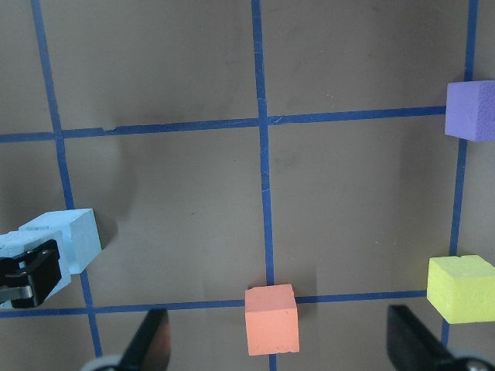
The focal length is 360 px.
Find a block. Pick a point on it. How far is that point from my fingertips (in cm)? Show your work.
Where the fingertips would meet: pixel (275, 314), depth ~ 16.0 cm
Block: pixel (272, 326), depth ~ 42.1 cm
Forward = object depth - fingertip depth = 42.1 - 16.0 = 26.1 cm
Right of the fingertips ~ 1.6 cm
Down from the fingertips ~ 10.7 cm
Total distance = sqrt(forward**2 + right**2 + down**2) = sqrt(26.1**2 + 1.6**2 + 10.7**2) = 28.3 cm
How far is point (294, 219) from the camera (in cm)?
45.2
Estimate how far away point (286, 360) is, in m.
0.50
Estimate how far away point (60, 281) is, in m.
0.37
